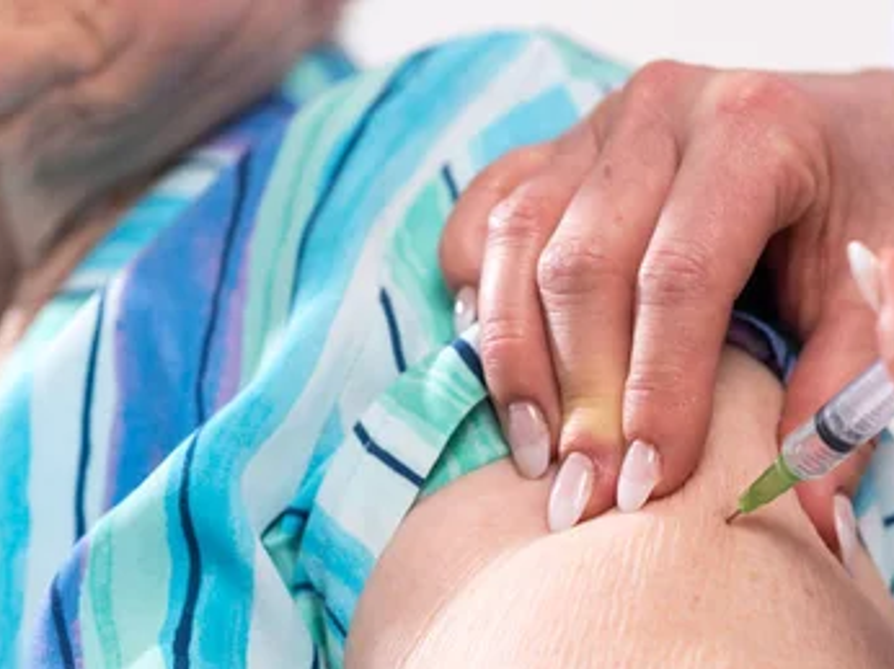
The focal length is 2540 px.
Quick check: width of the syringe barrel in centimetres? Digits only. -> 1.1
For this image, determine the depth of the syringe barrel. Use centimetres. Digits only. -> 54.6
